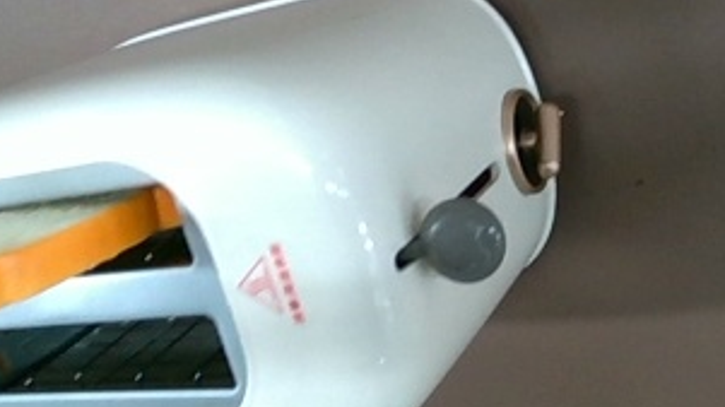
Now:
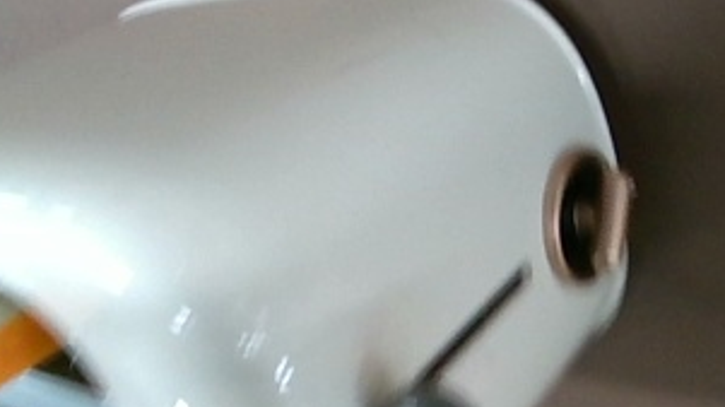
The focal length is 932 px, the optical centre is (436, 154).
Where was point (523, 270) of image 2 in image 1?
[494, 170]
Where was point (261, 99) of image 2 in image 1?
[295, 37]
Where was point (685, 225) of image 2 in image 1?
[591, 165]
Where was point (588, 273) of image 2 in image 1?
[537, 181]
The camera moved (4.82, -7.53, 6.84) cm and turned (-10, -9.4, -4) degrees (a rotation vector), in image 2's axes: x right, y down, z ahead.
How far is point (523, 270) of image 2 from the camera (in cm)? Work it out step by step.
Match in image 1: (494, 170)
Lens distortion: small
With the camera's turn undone = (494, 170) rotated by (10, 9.4, 4) degrees = (657, 14)
Shift in y = 14 - 270 = -256 px
Pixels from centre = 14 - 154 = -140 px
Depth = (focal length · move down - pixels from centre · move ahead) / shift = (932 · (-7.53) - (-140) · 6.84) / (-256) = (-7017.96 - (-957.6)) / (-256) = -6060.36 / (-256) = 23.7 cm
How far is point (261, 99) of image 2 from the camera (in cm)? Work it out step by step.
Match in image 1: (295, 37)
Lens distortion: small
With the camera's turn undone = (295, 37) rotated by (10, 9.4, 4) degrees = (461, -136)
Shift in y = -136 - 99 = -235 px
Pixels from centre = -136 - 154 = -290 px
Depth = (focal length · move down - pixels from centre · move ahead) / shift = (932 · (-7.53) - (-290) · 6.84) / (-235) = (-7017.96 - (-1983.6)) / (-235) = -5034.36 / (-235) = 21.4 cm
